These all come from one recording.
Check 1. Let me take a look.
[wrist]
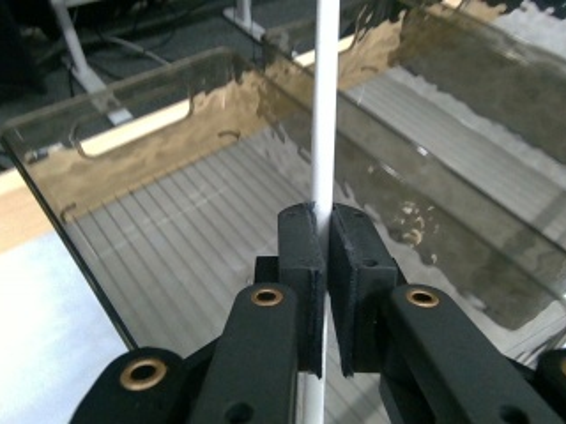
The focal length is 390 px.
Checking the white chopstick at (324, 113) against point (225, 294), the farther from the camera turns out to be point (225, 294).
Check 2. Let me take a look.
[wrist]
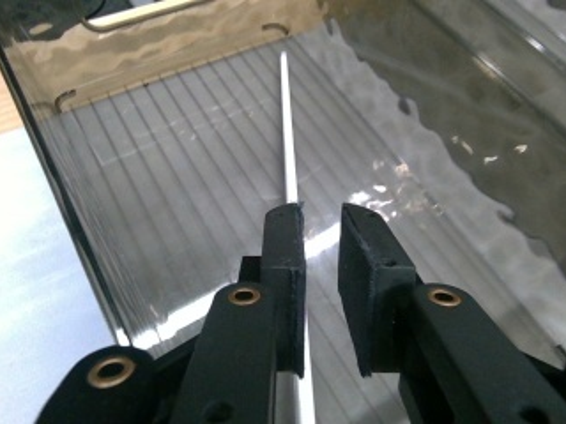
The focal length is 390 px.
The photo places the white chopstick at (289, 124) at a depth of 21.5 centimetres.
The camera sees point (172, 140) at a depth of 20.8 centimetres.
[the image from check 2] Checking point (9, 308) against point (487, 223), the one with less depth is point (9, 308).
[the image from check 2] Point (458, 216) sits 19.7 centimetres from the camera.
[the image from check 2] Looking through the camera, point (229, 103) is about 22.2 centimetres away.
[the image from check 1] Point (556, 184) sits 31.7 centimetres from the camera.
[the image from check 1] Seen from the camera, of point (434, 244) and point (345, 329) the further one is point (434, 244).
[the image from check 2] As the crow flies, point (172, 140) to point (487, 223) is 17.1 centimetres.
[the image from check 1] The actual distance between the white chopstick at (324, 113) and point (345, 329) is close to 6.5 centimetres.
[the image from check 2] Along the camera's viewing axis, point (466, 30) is 17.5 centimetres out.
